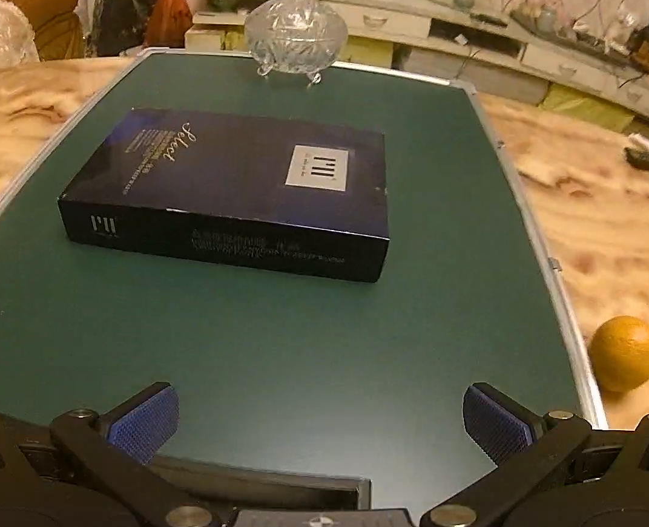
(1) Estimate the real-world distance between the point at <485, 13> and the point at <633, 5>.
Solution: about 93 centimeters
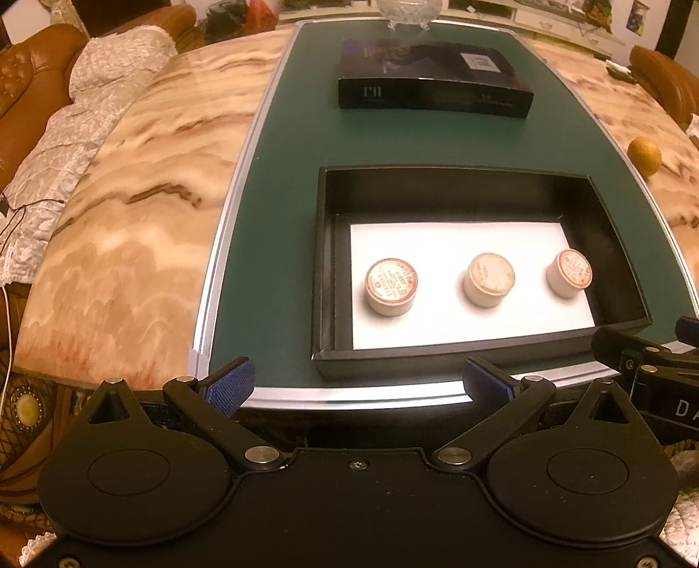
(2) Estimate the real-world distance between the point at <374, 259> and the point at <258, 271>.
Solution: about 10 centimeters
